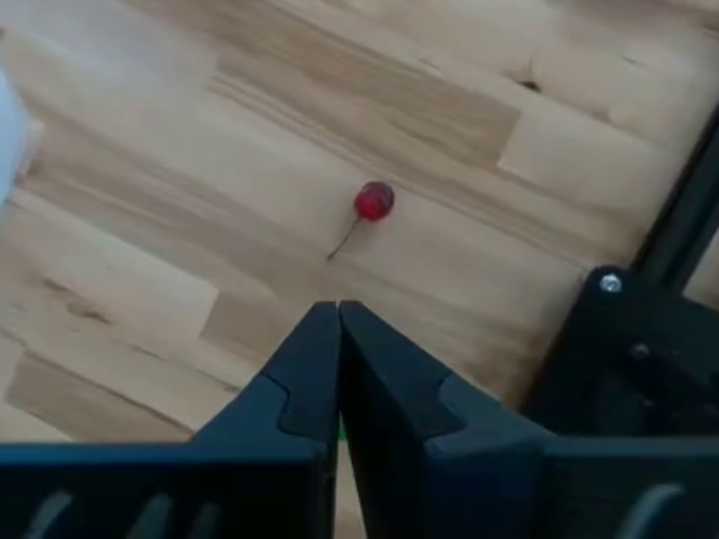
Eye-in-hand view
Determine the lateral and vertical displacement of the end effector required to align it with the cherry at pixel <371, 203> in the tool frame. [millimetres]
Right: 35 millimetres, down: 38 millimetres.
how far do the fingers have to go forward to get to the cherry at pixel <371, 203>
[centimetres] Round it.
About 20 centimetres.
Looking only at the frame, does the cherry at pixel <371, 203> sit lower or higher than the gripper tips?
Higher.
